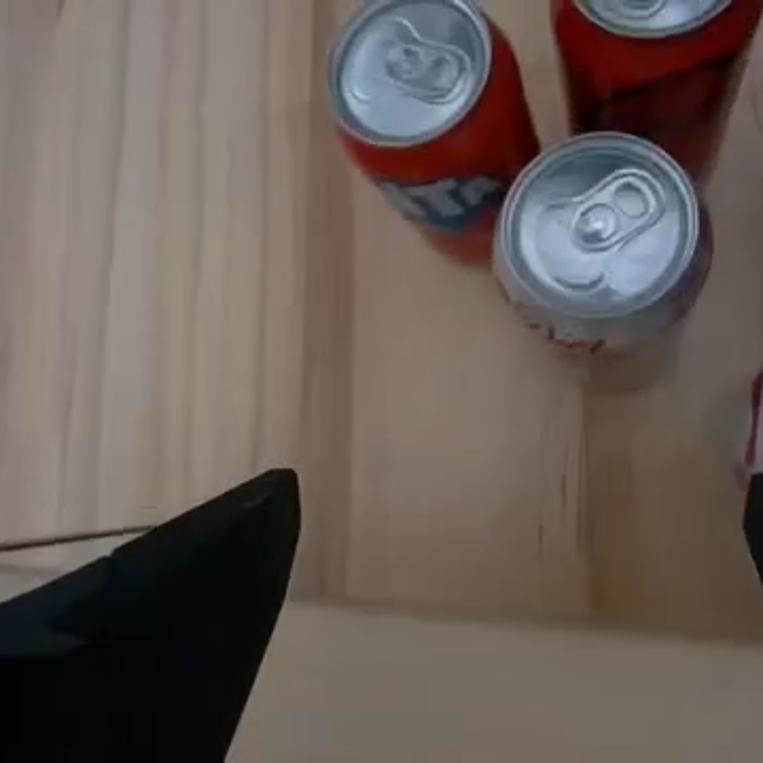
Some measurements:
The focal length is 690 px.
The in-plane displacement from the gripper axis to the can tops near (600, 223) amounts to 2.7 cm right and 3.3 cm up.
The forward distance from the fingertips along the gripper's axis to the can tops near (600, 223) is 10.1 cm.
